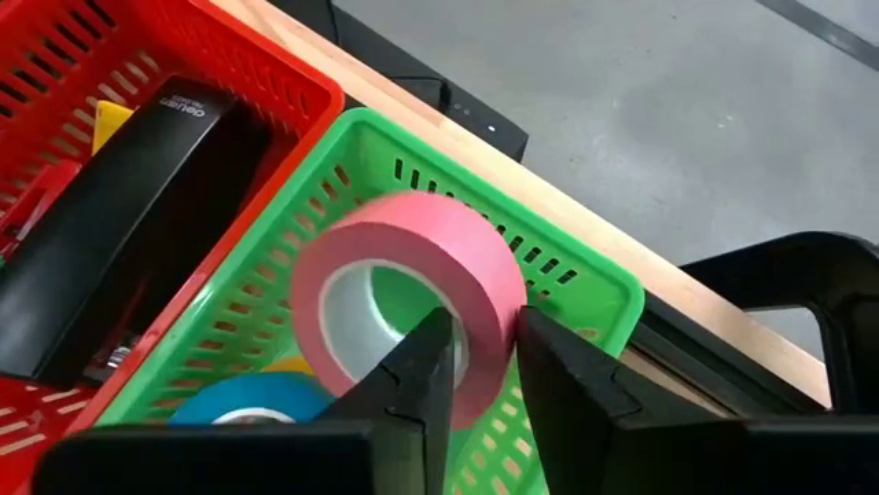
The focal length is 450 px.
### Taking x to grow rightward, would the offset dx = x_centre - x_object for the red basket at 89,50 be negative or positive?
positive

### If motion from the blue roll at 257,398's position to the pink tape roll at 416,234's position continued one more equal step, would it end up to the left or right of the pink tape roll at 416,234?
right

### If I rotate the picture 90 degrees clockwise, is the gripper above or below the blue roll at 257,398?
below

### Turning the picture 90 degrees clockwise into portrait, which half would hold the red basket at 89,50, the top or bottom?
top

